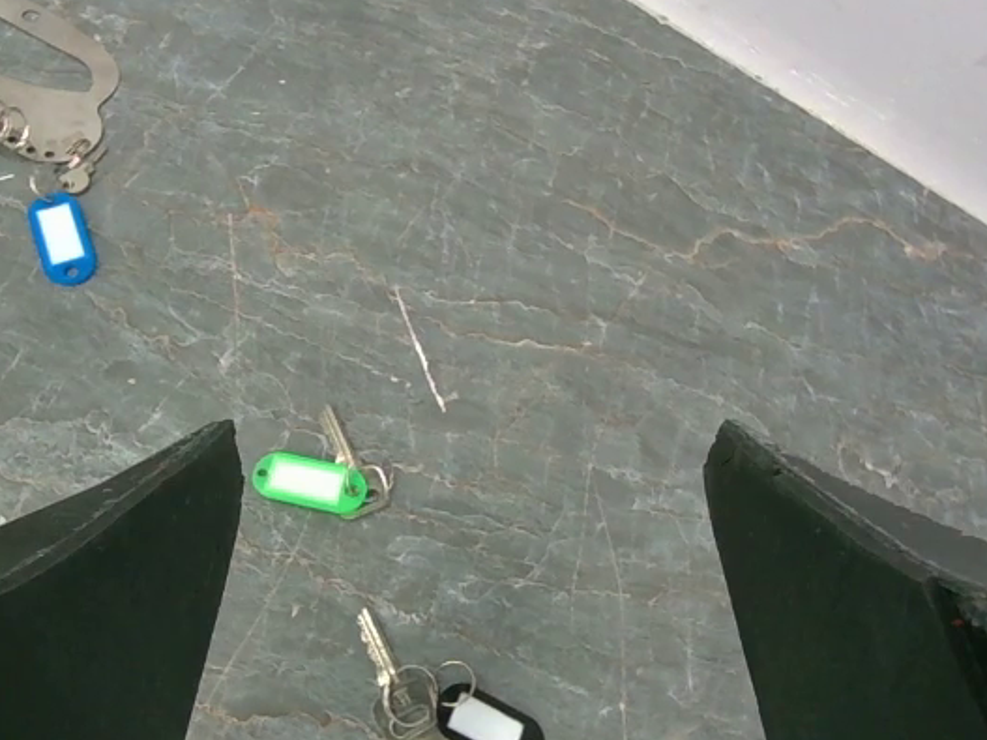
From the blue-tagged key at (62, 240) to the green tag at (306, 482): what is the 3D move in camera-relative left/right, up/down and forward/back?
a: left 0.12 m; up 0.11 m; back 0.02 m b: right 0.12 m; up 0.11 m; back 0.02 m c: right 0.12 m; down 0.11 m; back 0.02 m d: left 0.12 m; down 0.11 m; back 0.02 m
c
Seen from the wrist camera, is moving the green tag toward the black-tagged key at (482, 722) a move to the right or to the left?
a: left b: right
b
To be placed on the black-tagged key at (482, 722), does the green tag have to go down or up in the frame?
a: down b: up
a
